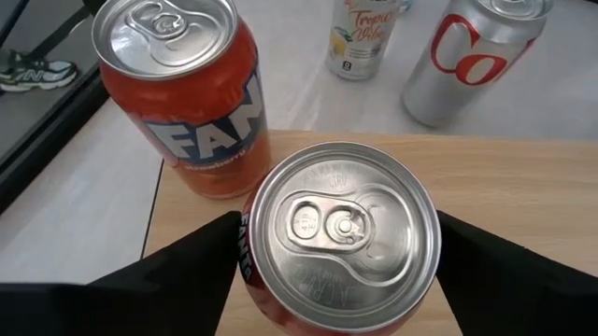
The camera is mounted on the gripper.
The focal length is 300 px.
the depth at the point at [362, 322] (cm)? That's 7 centimeters.
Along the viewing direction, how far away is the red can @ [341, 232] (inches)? Roughly 3 inches from the viewpoint.
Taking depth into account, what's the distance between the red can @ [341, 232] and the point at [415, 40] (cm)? Just about 33 centimeters.
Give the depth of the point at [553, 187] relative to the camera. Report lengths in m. The point at [553, 187] sits about 0.22 meters away.
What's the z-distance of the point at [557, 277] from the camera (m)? Estimated at 0.06 meters.
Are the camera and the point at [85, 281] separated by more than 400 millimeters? No
